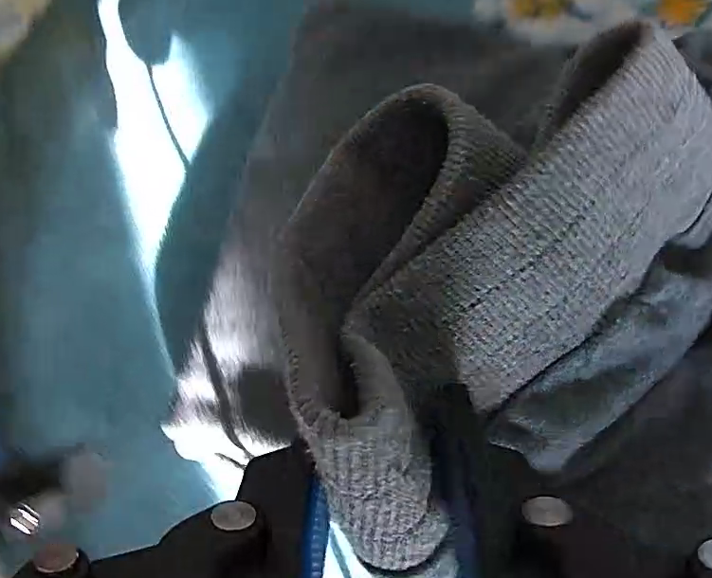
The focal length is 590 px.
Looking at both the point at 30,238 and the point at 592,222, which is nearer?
the point at 592,222

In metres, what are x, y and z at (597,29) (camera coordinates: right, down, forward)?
(0.104, -0.111, 0.218)

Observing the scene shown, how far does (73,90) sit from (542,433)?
30.6 centimetres

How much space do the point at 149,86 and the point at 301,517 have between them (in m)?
0.259

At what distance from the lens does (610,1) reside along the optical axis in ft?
0.716

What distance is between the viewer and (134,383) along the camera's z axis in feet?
0.796

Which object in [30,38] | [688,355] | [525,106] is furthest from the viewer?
[30,38]

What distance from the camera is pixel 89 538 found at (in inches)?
9.33

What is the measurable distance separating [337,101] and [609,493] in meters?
0.156

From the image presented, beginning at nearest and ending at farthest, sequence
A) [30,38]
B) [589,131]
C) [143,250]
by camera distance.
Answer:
[589,131]
[143,250]
[30,38]

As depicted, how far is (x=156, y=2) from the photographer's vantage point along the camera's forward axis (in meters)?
0.291

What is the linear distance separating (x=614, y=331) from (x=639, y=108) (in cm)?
4.9

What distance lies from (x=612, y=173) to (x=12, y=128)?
1.118 ft

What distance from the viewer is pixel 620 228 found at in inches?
4.38

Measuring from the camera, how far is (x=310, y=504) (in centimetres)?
9.0

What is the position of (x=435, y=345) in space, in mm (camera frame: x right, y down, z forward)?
(16, 11, 114)

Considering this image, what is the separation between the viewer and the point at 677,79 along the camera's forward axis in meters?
0.107

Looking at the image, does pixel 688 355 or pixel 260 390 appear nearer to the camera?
pixel 688 355

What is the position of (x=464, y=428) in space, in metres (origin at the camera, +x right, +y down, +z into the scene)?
(0.019, 0.026, 0.102)

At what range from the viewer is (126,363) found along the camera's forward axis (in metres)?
0.246

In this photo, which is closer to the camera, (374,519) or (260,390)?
(374,519)

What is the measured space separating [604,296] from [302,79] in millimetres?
148

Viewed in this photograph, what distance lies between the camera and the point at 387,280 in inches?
4.54
